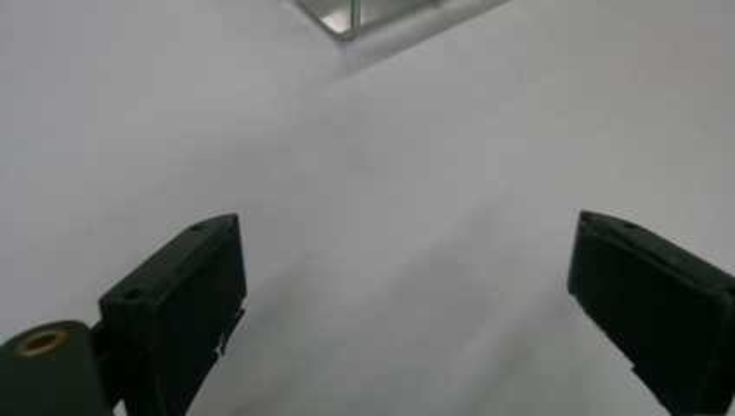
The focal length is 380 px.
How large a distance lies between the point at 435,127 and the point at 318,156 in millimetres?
50

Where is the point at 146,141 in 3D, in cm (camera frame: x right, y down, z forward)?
(-8.5, -2.6, 14.4)

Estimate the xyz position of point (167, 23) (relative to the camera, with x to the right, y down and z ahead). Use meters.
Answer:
(-0.096, -0.089, 0.179)

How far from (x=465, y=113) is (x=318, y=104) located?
0.205ft

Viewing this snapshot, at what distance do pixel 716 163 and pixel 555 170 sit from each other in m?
0.07

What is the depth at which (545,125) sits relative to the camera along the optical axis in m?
0.16

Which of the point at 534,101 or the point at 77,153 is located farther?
the point at 534,101

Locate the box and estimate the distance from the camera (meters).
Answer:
(347, 18), 0.185 meters

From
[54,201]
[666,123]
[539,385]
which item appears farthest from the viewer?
[666,123]

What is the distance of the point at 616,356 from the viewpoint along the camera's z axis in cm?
11.4

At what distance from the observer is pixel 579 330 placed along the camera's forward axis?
0.385 feet

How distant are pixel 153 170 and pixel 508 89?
0.496 ft

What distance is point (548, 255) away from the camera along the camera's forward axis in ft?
0.42

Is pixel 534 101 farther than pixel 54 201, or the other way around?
pixel 534 101

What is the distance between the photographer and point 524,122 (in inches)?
6.29

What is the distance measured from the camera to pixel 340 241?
0.13 m

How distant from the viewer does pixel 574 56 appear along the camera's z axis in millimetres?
184

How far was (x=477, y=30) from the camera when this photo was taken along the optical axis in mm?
189
